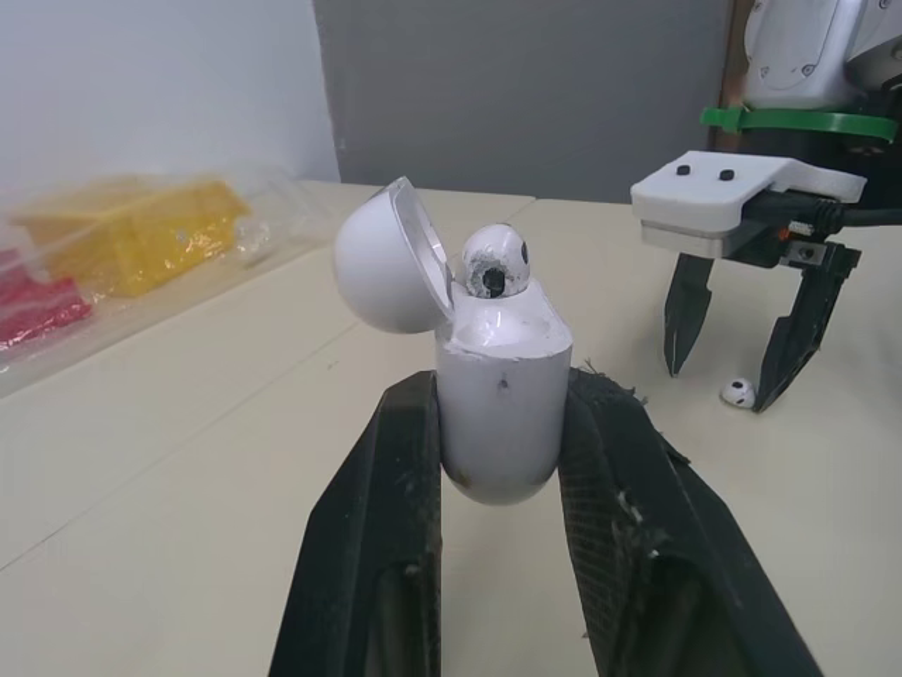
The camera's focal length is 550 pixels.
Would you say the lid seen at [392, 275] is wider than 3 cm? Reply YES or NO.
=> NO.
